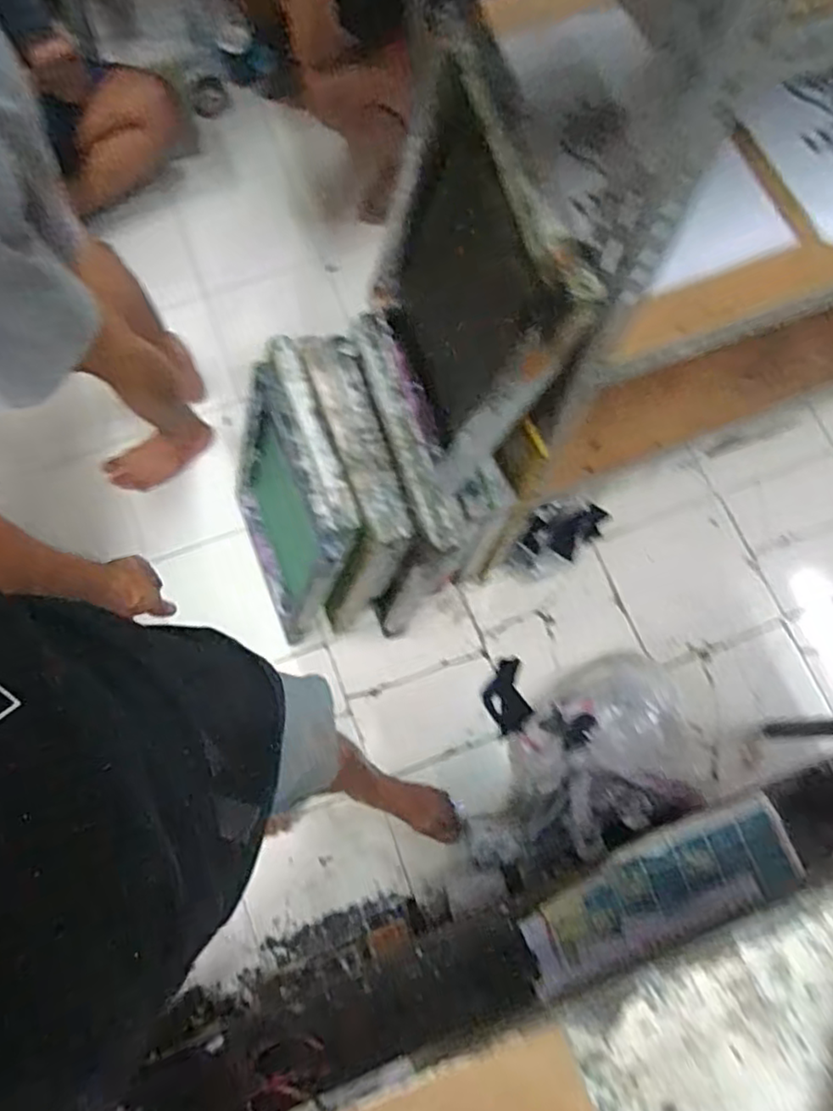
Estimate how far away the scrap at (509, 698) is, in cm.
137.5
